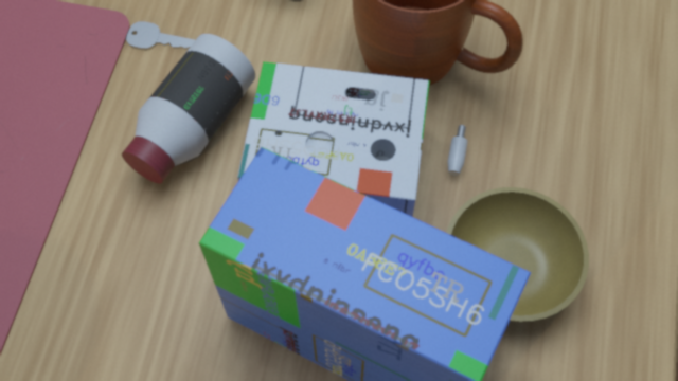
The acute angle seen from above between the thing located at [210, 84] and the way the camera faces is 31°.
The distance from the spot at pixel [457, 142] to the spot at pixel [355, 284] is 7 in.
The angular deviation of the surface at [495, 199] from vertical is 21°.
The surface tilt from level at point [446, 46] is 87°.
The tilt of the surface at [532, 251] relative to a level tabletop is 1°.
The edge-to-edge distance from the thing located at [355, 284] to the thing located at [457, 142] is 3 in.
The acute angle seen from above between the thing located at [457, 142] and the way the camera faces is 13°.
